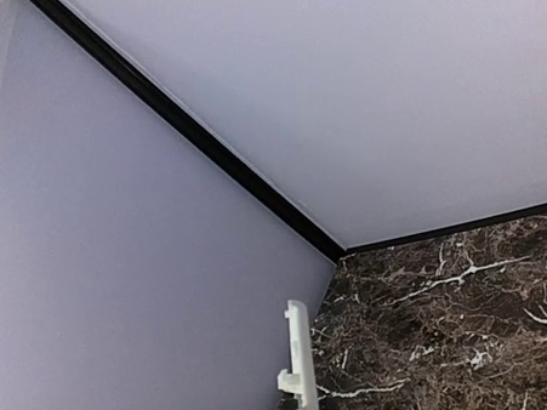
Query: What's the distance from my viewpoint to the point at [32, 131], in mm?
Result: about 658 millimeters
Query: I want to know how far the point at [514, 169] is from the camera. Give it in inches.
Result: about 22.2 inches
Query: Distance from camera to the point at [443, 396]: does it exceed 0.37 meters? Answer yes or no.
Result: yes
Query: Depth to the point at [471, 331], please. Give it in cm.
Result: about 53.5 centimeters
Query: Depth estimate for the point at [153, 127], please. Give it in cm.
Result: about 80.5 centimeters
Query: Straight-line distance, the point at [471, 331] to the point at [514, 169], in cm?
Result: about 25.7 centimeters
